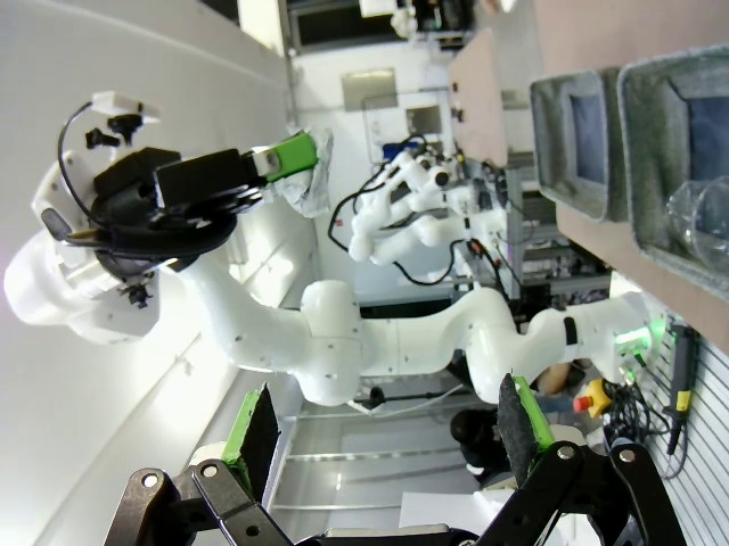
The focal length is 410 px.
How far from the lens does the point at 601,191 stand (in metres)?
0.62

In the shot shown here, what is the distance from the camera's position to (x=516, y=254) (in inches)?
68.22

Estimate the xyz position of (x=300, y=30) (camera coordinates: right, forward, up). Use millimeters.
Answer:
(-879, 5217, 3661)

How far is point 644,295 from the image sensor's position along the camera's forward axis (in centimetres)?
73.1

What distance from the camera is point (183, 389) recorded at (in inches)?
90.69

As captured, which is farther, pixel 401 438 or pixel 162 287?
pixel 401 438

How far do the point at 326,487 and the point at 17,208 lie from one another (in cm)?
344.7

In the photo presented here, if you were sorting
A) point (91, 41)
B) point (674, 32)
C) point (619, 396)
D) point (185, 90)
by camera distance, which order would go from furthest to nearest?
point (185, 90)
point (91, 41)
point (619, 396)
point (674, 32)

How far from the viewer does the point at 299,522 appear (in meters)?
3.31

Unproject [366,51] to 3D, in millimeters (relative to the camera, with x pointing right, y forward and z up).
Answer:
(73, 5262, 3266)

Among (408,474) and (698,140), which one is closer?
(698,140)

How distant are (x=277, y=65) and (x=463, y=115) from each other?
12.036 ft

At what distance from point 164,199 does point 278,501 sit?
12.977 feet

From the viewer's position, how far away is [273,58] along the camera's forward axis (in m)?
4.64

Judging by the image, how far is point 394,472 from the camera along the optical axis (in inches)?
145.44

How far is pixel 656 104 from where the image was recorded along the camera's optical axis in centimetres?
37.2

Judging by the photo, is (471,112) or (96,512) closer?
(96,512)

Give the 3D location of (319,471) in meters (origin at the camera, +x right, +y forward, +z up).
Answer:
(-0.408, 3.804, -1.849)

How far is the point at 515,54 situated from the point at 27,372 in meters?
3.81

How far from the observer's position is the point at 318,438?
13.722 ft

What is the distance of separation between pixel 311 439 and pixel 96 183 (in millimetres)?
4265

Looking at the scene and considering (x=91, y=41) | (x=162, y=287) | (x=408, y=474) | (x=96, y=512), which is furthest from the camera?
(x=408, y=474)

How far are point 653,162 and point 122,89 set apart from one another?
96.68 inches
